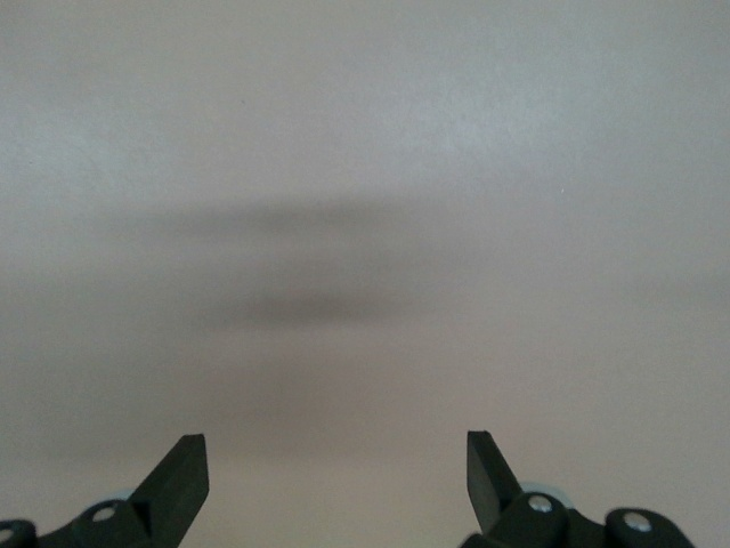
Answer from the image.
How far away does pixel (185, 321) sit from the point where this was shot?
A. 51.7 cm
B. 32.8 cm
A

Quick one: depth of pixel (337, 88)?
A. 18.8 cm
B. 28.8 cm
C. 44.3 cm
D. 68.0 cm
C

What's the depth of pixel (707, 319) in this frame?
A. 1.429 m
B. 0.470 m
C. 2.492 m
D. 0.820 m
B

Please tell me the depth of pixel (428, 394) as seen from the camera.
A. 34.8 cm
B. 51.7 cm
B

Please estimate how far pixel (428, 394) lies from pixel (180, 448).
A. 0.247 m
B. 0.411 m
B

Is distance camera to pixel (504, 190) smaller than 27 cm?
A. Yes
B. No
B

